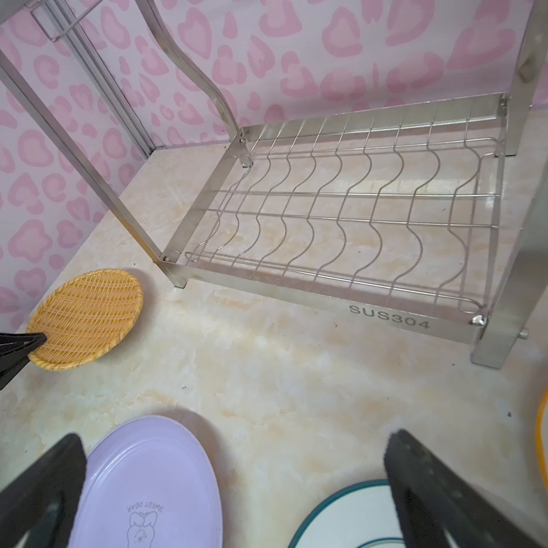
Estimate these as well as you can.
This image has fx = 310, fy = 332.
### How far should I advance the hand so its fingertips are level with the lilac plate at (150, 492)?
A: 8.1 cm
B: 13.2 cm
B

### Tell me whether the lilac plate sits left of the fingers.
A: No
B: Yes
B

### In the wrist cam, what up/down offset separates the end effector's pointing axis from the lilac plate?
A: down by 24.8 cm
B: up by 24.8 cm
A

